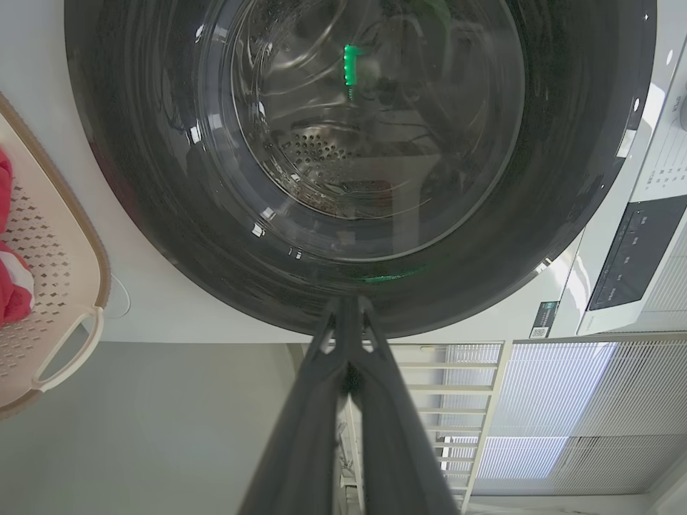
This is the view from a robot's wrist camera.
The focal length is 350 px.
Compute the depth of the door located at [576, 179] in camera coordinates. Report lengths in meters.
0.307 m
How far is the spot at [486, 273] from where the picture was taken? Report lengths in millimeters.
369 mm
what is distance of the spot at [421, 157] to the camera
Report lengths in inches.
14.1 in
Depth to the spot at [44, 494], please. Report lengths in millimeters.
473 mm
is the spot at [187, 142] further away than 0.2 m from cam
yep
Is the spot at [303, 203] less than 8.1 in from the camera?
nope
